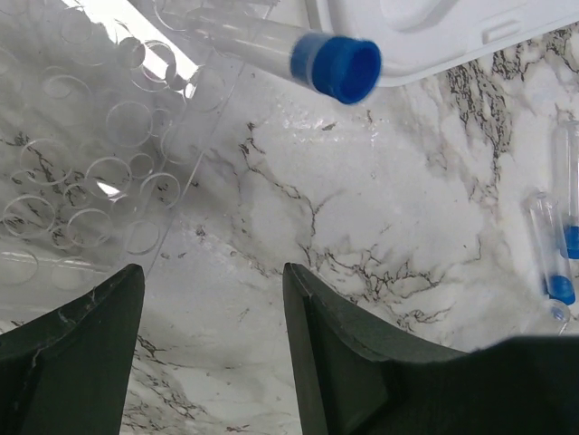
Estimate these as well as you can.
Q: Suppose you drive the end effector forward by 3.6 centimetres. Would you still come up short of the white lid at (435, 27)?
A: yep
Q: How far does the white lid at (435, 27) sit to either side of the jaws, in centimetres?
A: My estimate is 8.6 centimetres right.
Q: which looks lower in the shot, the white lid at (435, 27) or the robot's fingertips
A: In the shot, the robot's fingertips appear lower than the white lid at (435, 27).
